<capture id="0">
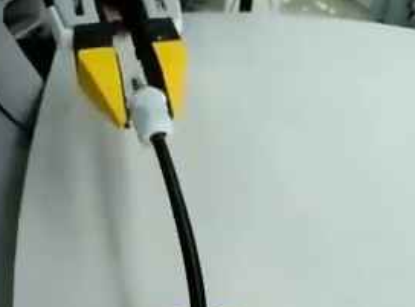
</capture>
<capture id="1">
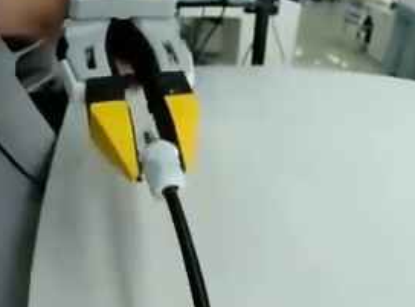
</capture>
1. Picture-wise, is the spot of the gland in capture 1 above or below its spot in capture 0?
below
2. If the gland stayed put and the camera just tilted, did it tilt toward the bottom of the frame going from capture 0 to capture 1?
no
